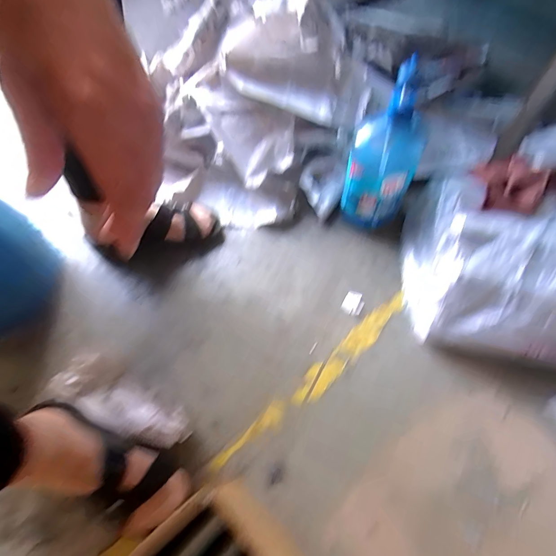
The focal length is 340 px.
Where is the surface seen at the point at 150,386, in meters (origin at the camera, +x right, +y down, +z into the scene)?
(-0.184, 0.157, 0.486)

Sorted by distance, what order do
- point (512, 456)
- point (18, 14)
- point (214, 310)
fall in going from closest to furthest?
point (18, 14), point (512, 456), point (214, 310)

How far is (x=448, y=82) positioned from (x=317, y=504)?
792 millimetres

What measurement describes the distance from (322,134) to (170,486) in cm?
60.3

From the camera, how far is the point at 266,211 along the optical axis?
2.060 feet

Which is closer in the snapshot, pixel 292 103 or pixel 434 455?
pixel 434 455

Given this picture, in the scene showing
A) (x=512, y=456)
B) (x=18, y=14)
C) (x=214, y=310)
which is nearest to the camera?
(x=18, y=14)

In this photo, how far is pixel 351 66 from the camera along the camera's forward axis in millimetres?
644

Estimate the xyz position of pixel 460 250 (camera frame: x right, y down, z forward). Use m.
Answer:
(0.246, -0.037, 0.455)

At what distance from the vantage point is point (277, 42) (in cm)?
63.6

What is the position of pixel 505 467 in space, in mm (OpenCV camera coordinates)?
(292, 243, 432)

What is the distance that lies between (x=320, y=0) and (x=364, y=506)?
3.035ft

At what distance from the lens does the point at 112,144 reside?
0.171 m

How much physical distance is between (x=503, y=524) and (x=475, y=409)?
0.131 metres

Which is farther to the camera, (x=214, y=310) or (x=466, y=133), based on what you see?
(x=466, y=133)

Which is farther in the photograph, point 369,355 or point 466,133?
point 466,133

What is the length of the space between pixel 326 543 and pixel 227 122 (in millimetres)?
675

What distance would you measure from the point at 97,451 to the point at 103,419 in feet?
0.234

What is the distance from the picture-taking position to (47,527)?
42.6 centimetres

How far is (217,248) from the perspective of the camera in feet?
2.040

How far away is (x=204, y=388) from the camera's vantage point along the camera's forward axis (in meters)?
0.500

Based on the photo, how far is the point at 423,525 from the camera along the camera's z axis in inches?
16.79

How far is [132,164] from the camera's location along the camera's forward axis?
7.11 inches
